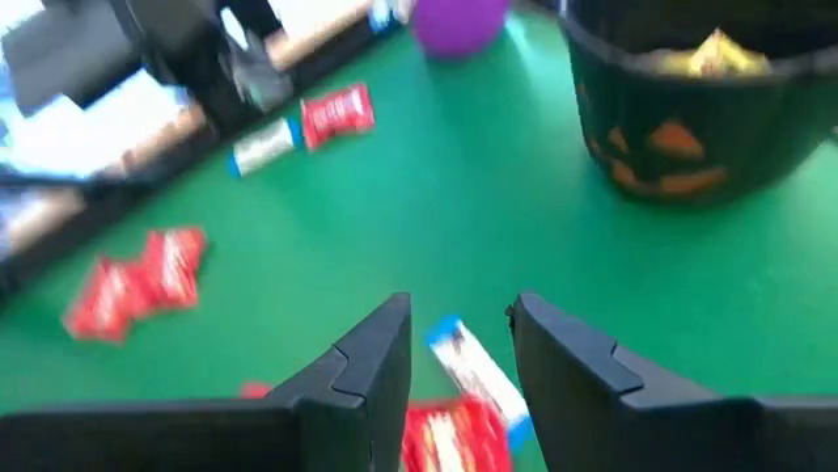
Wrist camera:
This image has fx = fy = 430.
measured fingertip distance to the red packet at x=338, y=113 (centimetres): 42.1
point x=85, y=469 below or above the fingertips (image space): below
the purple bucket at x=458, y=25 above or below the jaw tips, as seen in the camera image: above
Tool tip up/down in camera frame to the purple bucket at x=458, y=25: up
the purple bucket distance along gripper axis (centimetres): 40.5
